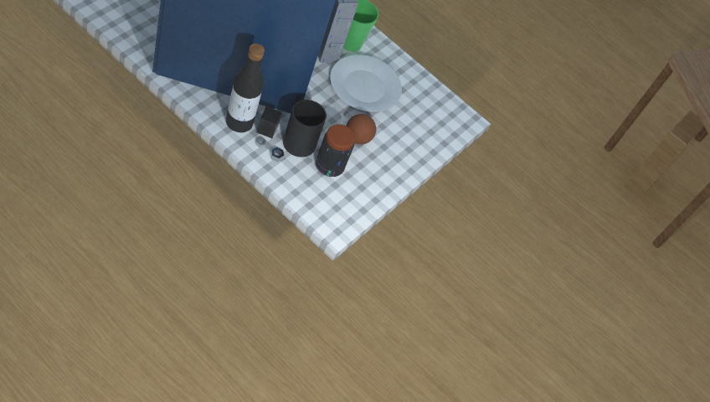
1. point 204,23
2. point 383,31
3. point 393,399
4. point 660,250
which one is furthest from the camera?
point 383,31

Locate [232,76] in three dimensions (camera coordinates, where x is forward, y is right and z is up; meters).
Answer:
(2.057, -0.262, 0.265)

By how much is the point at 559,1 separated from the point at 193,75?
1.969 meters

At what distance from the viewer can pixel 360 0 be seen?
222.4 centimetres

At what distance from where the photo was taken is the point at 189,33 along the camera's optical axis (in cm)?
197.3

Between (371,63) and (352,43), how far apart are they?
62mm

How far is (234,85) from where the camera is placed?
196.7 cm

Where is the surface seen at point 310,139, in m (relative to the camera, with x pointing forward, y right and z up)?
(2.015, -0.094, 0.129)

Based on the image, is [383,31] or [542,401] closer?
[542,401]

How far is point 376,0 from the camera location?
3380 millimetres

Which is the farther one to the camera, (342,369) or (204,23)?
(342,369)

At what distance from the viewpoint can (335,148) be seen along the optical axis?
1.972 m

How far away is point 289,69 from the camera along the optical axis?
201.2 centimetres

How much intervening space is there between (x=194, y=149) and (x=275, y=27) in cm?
98.9

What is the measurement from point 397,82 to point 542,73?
1293 mm

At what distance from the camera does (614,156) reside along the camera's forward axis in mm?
3248

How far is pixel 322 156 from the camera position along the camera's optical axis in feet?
6.594
